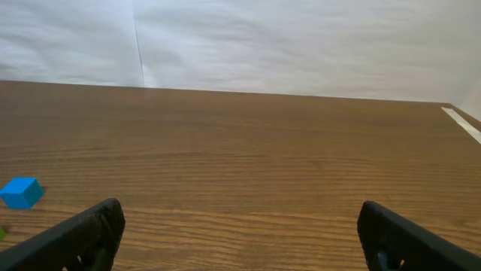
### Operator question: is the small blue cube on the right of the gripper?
No.

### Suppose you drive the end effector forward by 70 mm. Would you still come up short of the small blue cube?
Yes.

